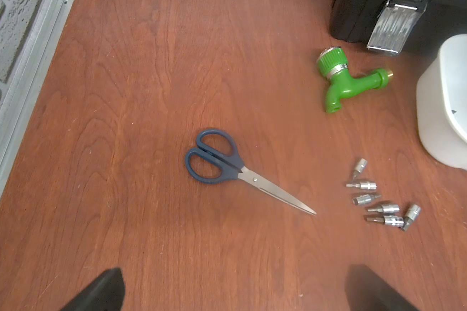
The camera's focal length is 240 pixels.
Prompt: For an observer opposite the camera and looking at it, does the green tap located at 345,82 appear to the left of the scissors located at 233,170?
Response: yes

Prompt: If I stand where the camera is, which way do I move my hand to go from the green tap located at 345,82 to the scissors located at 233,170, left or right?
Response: left

